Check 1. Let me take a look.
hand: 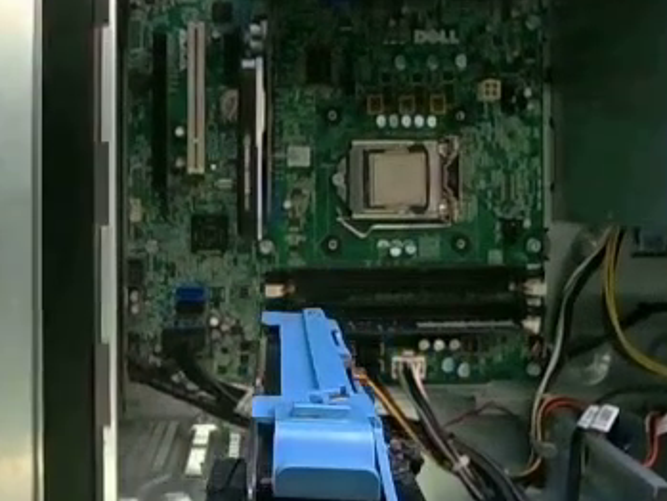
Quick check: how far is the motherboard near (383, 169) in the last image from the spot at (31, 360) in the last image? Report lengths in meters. 0.239m
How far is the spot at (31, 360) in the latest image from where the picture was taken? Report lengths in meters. 0.447m
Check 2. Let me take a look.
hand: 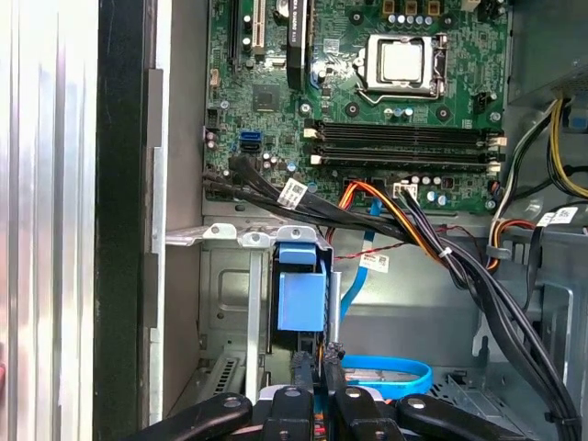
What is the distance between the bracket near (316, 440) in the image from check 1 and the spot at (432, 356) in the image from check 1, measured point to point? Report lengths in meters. 0.321m
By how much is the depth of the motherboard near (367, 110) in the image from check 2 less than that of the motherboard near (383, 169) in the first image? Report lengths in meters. 0.141m
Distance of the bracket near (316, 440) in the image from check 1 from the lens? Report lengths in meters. 0.135m
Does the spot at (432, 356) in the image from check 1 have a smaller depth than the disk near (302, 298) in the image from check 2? no
